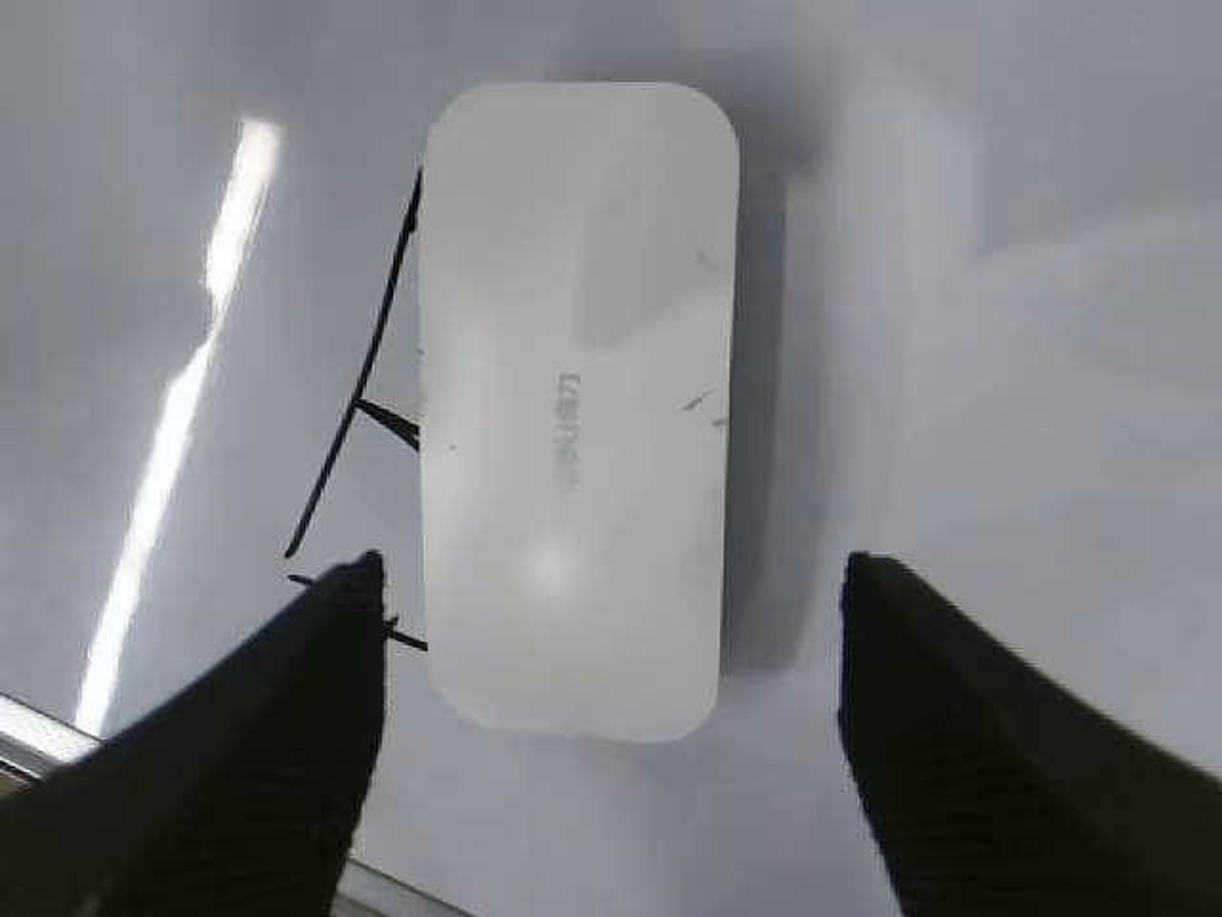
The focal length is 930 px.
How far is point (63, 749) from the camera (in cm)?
24.6
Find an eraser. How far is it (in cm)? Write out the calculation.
Location: (577, 405)
Opposite edges: (554, 735), (582, 82)
Size in pixels = √((582 − 554)² + (735 − 82)²) = 654 px
Physical size ≈ 12.8 cm
Depth = focal length × physical size ÷ size in pixels = 930 × 12.8 ÷ 654 = 18.2 cm
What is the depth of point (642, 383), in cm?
17.4
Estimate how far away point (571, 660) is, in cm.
18.6
